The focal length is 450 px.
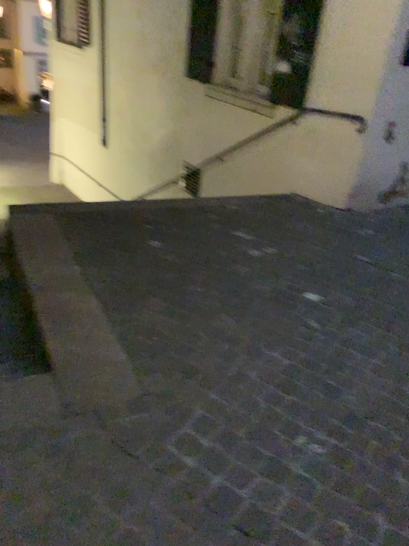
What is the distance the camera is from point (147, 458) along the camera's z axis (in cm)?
157

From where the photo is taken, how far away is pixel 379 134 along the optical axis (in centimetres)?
431

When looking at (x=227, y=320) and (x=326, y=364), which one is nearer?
(x=326, y=364)

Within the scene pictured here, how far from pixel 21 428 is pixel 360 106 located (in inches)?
150

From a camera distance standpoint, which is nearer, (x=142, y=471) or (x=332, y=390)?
(x=142, y=471)

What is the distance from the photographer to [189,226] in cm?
370

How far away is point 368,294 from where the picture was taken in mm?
2857

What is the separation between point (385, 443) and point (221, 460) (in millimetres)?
676

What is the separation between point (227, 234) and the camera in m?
3.58

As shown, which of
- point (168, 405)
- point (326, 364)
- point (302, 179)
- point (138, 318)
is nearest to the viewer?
point (168, 405)

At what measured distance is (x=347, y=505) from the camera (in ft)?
4.90

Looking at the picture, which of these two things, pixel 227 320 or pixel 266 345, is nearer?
pixel 266 345

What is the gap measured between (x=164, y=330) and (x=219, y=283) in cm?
63

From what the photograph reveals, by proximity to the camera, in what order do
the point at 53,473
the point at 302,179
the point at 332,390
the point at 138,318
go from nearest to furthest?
1. the point at 53,473
2. the point at 332,390
3. the point at 138,318
4. the point at 302,179

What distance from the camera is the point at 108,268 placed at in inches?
113

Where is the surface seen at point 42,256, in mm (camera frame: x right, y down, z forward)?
(-1062, -73, 2951)

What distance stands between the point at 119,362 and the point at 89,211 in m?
2.06

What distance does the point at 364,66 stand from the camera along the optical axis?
155 inches

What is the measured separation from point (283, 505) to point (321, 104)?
12.4 feet

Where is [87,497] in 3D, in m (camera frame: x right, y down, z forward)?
(-0.37, 0.73, 1.42)

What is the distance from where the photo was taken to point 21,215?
3553 millimetres

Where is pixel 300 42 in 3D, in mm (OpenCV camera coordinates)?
(956, -2217, 4430)

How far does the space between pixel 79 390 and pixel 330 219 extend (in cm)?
297
